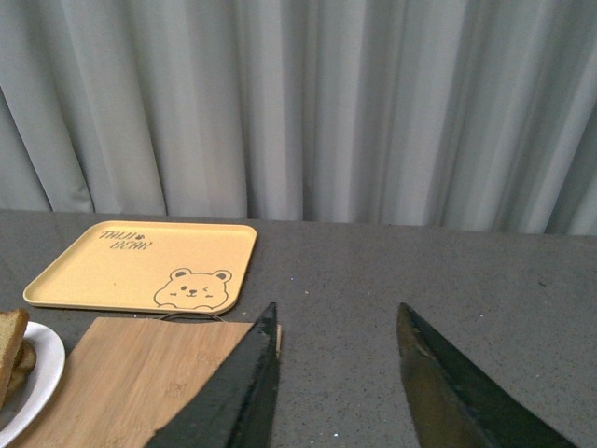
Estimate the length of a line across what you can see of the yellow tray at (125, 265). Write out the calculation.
Actual span ~ 31.4 cm
Edges: (52, 263), (245, 270)
Span in pixels = sqrt((245 - 52)**2 + (270 - 263)**2) = 193 px
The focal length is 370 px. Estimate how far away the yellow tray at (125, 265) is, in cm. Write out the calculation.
Depth = focal length * actual span / span in pixels = 370 * 31.4 / 193 = 60.2 cm
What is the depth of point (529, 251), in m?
0.64
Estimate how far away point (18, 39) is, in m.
0.58
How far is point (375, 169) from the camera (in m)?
0.71
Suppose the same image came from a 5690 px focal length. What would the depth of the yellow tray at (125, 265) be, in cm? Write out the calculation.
Depth = focal length * actual span / span in pixels = 5690 * 31.4 / 193 = 925.7 cm
